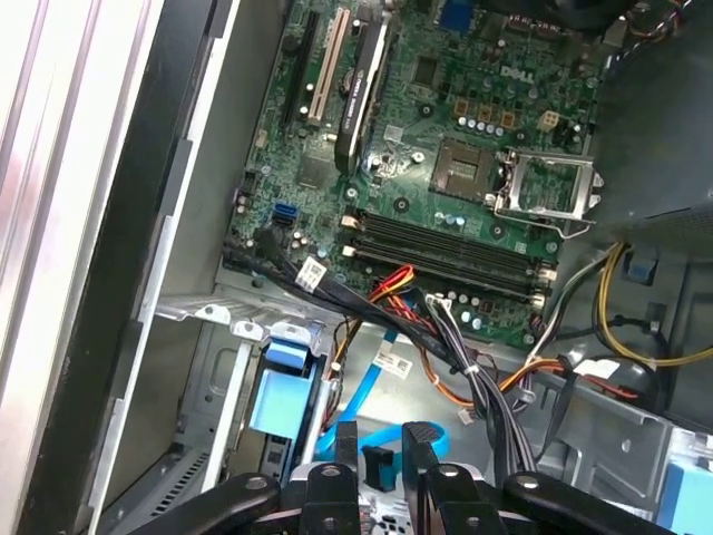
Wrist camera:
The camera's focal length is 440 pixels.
Tell me the distance from the viewpoint to the spot at pixel (32, 65). Reply in plain English.

34.8 cm from the camera.

Please compare the spot at pixel (691, 495) and the spot at pixel (375, 343) and say which is nearer to the camera. Reply in plain English.

Looks like the spot at pixel (691, 495).

Please report the distance between the lens and the spot at pixel (679, 282). Reply in plain English.

About 34.6 cm from the camera.

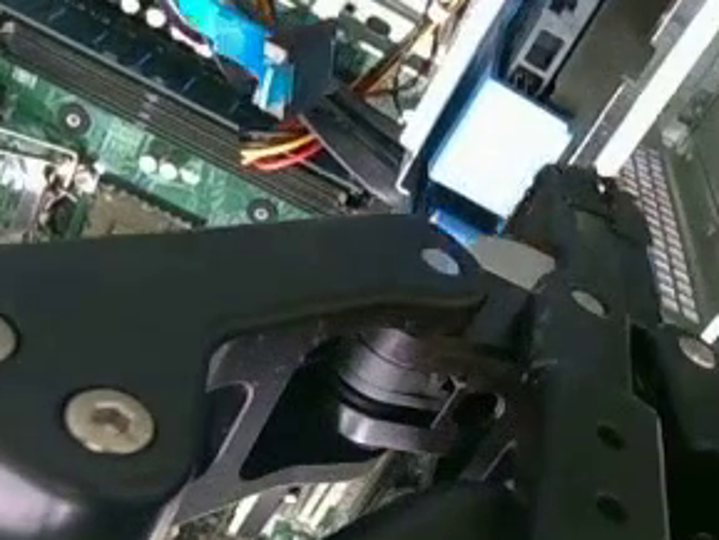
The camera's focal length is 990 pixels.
Tell me the distance from the viewpoint to the spot at pixel (247, 200). Reply in plain English.

38.9 cm from the camera.

Please compare the spot at pixel (588, 421) and the spot at pixel (75, 108) and say which is nearer to the camera. Reply in plain English.

Looks like the spot at pixel (588, 421).

Please report the distance between the lens and the spot at pixel (374, 521). Reply in plain English.

About 7.9 cm from the camera.

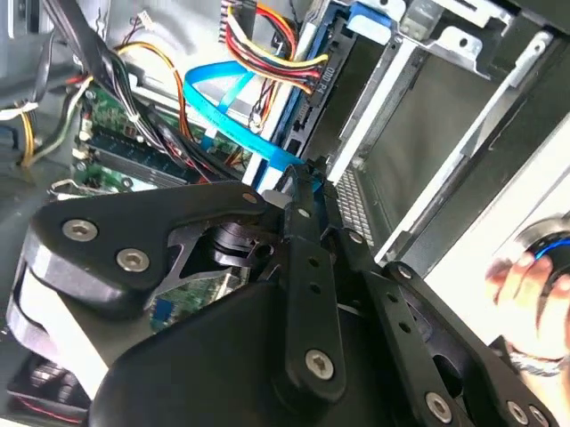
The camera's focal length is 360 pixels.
Tell me the distance from the viewpoint to the spot at pixel (29, 295). Reply in plain English.

7.0 cm from the camera.

Please compare the spot at pixel (102, 140) and the spot at pixel (212, 326) and say which is nearer to the camera. Reply in plain English.

Looks like the spot at pixel (212, 326).

Please report the distance between the lens and the spot at pixel (499, 37). Reply in plain English.

About 12.9 cm from the camera.

